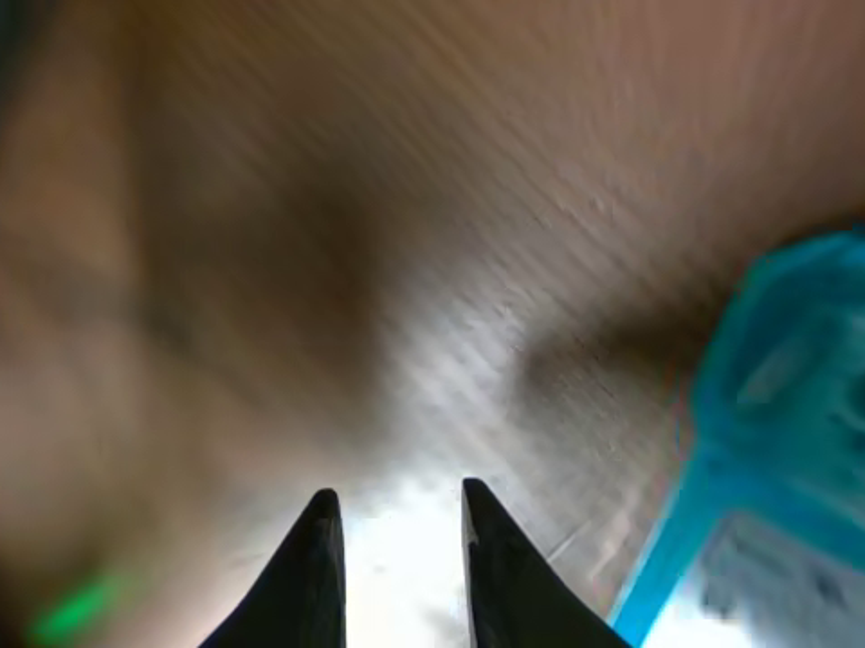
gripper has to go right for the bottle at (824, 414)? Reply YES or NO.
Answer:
YES
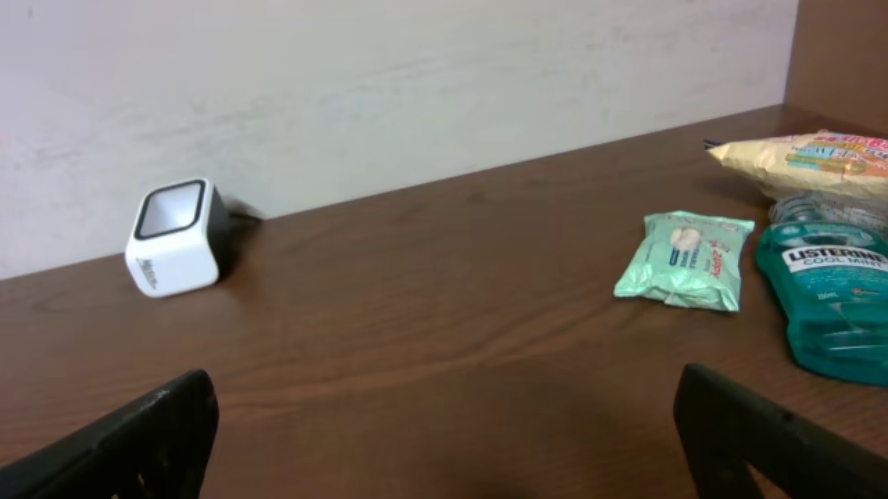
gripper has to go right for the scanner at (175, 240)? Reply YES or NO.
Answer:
NO
